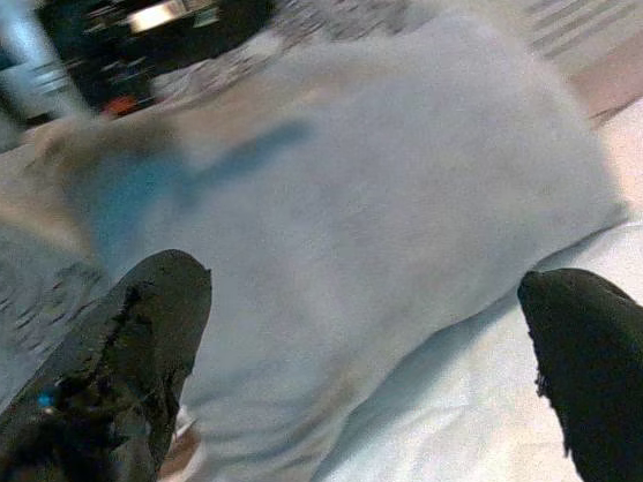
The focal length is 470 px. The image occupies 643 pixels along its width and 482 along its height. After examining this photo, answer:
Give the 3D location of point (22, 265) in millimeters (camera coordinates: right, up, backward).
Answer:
(-180, -15, -285)

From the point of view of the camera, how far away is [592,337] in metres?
0.078

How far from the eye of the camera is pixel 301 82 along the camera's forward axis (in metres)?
0.292

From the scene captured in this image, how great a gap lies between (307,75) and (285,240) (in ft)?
0.369

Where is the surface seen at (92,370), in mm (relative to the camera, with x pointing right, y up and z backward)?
(-30, -17, -61)

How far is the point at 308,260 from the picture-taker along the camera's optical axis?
0.831 feet

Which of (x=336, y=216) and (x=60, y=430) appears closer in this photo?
(x=60, y=430)

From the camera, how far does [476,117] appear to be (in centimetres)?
32.1

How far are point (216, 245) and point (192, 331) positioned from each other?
6.27 inches

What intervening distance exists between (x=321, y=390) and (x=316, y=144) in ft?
0.457

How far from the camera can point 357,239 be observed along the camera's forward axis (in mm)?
265

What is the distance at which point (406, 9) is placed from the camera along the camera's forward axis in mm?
462

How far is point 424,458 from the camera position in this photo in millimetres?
272

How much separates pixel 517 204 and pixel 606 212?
13.3cm

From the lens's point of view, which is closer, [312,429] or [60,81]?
[60,81]

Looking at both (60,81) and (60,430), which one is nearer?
(60,430)

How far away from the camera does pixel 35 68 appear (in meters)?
0.201

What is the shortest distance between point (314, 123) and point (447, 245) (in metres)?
0.112

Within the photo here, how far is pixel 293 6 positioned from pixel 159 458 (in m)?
0.403

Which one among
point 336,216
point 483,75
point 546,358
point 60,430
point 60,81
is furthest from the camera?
point 483,75

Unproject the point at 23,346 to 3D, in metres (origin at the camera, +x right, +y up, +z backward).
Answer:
(-0.178, -0.063, -0.284)

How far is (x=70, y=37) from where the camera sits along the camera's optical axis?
0.652 feet

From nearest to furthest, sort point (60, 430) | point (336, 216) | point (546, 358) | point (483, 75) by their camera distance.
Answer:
point (60, 430), point (546, 358), point (336, 216), point (483, 75)
